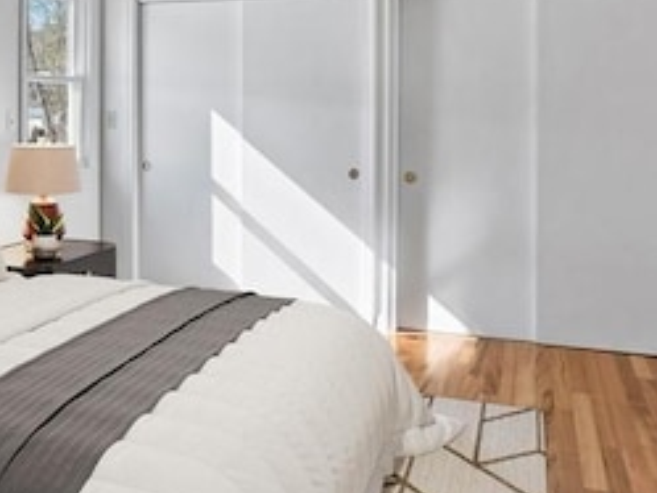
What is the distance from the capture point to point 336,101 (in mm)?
5059

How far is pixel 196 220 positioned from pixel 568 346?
7.17 ft

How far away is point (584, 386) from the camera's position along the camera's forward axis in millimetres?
4330

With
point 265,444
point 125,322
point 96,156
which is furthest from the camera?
point 96,156

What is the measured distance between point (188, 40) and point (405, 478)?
3070mm

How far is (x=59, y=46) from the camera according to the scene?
16.1 ft

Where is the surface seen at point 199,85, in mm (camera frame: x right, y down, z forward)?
(-788, -976, 5252)

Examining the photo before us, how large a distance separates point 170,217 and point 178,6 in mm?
1304

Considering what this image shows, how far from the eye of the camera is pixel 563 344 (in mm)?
5035

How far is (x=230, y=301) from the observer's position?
303cm

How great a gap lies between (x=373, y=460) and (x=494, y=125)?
277cm

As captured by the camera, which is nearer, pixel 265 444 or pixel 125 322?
pixel 265 444

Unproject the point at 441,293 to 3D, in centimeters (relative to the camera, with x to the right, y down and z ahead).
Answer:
(61, 25, 519)

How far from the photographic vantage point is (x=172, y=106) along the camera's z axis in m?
5.31

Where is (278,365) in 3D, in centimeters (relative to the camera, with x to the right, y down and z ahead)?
(-14, 30, 239)

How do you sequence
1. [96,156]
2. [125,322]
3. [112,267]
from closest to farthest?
[125,322] < [112,267] < [96,156]

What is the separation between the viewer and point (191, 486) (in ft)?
5.63

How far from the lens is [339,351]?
268 centimetres

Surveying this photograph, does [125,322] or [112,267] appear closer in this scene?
[125,322]

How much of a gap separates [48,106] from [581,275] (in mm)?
3042

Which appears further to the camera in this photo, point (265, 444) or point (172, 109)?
point (172, 109)

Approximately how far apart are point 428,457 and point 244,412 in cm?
147

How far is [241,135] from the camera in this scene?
5.24 metres
